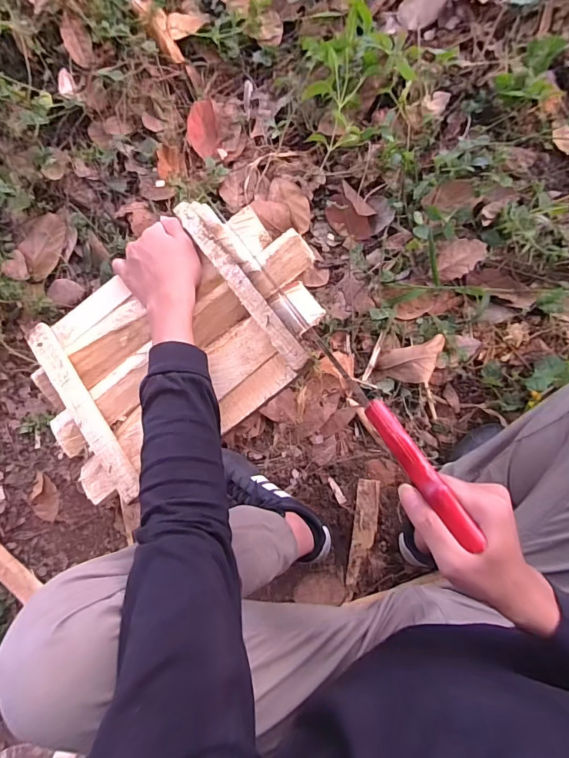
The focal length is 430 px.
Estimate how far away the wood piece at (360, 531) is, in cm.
77.4
